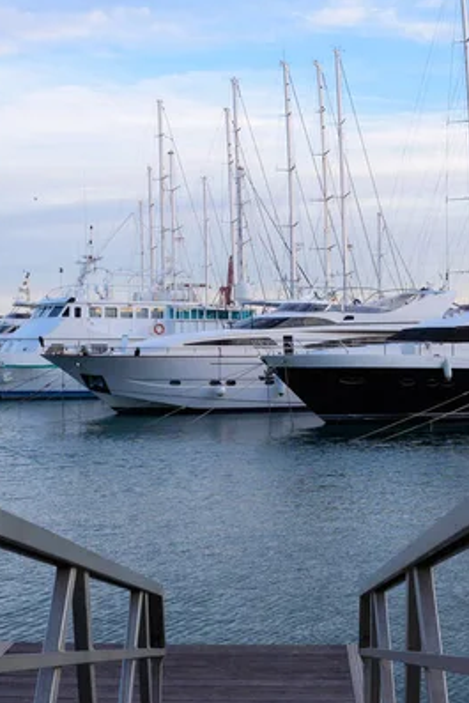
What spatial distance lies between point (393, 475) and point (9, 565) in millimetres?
10604

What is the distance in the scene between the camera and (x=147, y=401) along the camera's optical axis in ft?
127

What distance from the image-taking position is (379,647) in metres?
4.17

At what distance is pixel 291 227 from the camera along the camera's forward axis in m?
48.4

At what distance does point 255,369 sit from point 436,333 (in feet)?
24.5

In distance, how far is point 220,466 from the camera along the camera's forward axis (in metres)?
25.2

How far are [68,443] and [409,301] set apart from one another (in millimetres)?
14668

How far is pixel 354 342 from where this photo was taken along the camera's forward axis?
3776cm

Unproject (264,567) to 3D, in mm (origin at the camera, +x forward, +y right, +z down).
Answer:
(13992, 361, 2590)

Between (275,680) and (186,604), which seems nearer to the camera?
(275,680)

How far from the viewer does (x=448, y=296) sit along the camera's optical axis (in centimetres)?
4038

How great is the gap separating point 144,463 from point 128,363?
12367mm

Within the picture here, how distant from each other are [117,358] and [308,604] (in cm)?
2671

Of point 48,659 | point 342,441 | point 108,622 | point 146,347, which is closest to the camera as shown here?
point 48,659

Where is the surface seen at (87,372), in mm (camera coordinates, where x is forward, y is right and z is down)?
(38999, -4878, 709)

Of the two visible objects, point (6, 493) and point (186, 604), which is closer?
point (186, 604)

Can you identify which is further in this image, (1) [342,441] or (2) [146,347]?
(2) [146,347]

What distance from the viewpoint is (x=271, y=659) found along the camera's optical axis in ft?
23.6

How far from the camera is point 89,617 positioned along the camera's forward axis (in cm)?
301

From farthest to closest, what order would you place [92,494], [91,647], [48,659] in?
[92,494], [91,647], [48,659]

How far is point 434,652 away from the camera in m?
2.61

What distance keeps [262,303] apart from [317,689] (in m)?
40.8

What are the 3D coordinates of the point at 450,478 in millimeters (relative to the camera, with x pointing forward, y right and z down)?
(21976, 4072, 2404)
